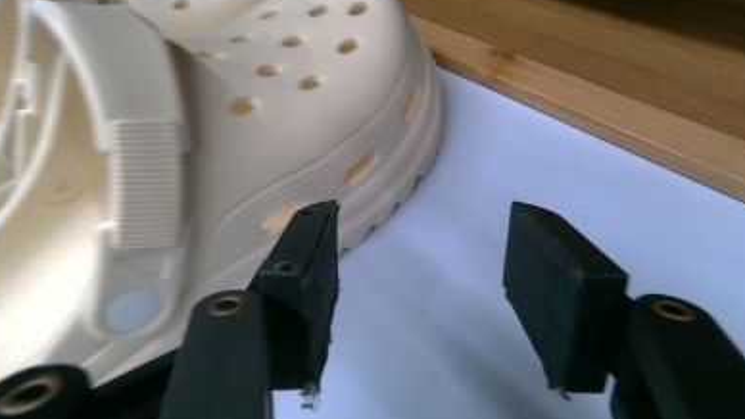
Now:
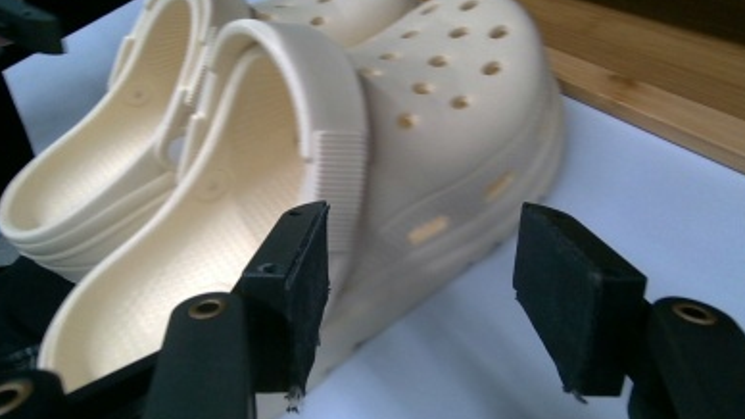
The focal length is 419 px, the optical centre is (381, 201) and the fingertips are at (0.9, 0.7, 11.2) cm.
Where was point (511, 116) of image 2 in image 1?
[365, 94]
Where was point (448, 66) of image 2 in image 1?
[302, 46]
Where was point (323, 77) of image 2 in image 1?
[124, 63]
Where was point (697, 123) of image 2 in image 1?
[567, 94]
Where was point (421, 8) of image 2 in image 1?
out of view
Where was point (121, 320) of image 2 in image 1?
out of view
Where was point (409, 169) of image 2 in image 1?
[248, 156]
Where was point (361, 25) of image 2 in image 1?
[228, 7]
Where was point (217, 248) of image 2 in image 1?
[76, 253]
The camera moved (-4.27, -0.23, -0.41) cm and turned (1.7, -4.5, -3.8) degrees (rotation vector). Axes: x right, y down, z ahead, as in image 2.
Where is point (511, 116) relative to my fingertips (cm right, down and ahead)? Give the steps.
Same point in image 1: (365, 94)
Lens distortion: small
Corrected for the turn = (365, 94) rotated by (-1.7, 4.5, 3.8) degrees = (405, 107)
Disparity in x = 405 - 511 = -106 px
Pixels from centre = 405 - 381 = 24 px
Depth = (focal length * move right - pixels from centre * move ahead) / disparity = (419 * (-4.27) - 24 * (-0.41)) / (-106) = (-1789.13 - (-9.84)) / (-106) = -1779.29 / (-106) = 16.8 cm
Right of the camera = (x - centre x) * depth / focal length = (511 - 381) * 16.8 / 419 = 5.2 cm
Down from the camera = (y - centre y) * depth / focal length = (116 - 201) * 16.8 / 419 = -3.4 cm
From the fingertips = (right, down, depth) - fingertips = (5.2, -3.4, 16.8) - (0.9, 0.7, 11.2) = (4.3, -4.1, 5.6) cm
Would closing now pinch that exact spot? no
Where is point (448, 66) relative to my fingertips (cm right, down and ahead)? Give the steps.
Same point in image 1: (302, 46)
Lens distortion: small
Corrected for the turn = (302, 46) rotated by (-1.7, 4.5, 3.8) degrees = (346, 58)
Disparity in x = 346 - 448 = -102 px
Pixels from centre = 346 - 381 = -35 px
Depth = (focal length * move right - pixels from centre * move ahead) / disparity = (419 * (-4.27) - (-35) * (-0.41)) / (-102) = (-1789.13 - 14.35) / (-102) = -1803.48 / (-102) = 17.7 cm
Right of the camera = (x - centre x) * depth / focal length = (448 - 381) * 17.7 / 419 = 2.8 cm
Down from the camera = (y - centre y) * depth / focal length = (66 - 201) * 17.7 / 419 = -5.7 cm
From the fingertips = (right, down, depth) - fingertips = (2.8, -5.7, 17.7) - (0.9, 0.7, 11.2) = (1.9, -6.4, 6.5) cm
Would closing now pinch that exact spot? no
